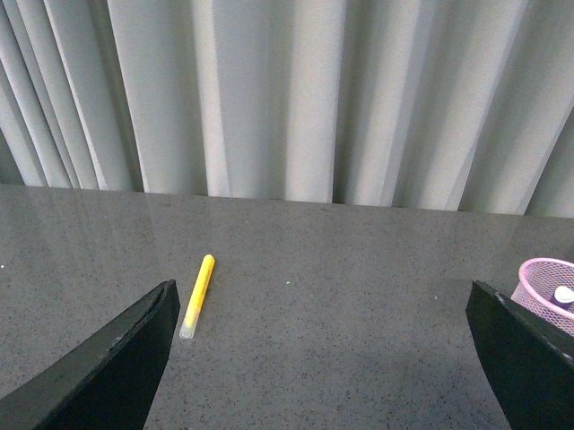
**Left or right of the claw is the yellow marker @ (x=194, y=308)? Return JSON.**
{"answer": "left"}

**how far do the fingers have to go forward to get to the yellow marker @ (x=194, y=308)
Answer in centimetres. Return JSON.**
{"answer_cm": 23.1}

